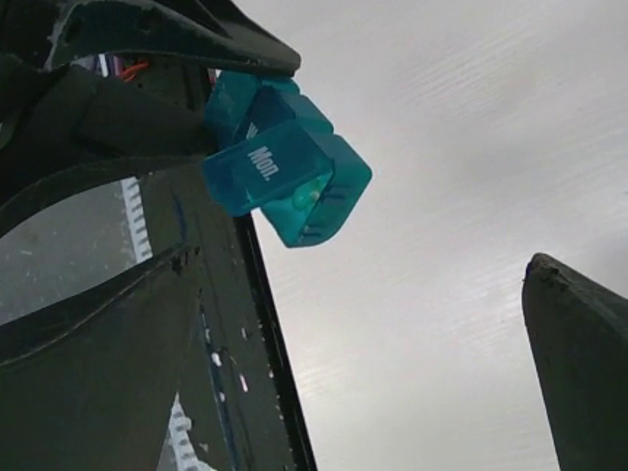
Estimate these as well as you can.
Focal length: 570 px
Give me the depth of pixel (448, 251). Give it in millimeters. approx. 347 mm
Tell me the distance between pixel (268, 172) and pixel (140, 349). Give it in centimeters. approx. 8.6 cm
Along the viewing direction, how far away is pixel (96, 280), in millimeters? approx. 575 mm
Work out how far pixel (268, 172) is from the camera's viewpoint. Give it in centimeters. approx. 19.1 cm
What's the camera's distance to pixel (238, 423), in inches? approx. 18.0 in
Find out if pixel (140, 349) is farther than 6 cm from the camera yep
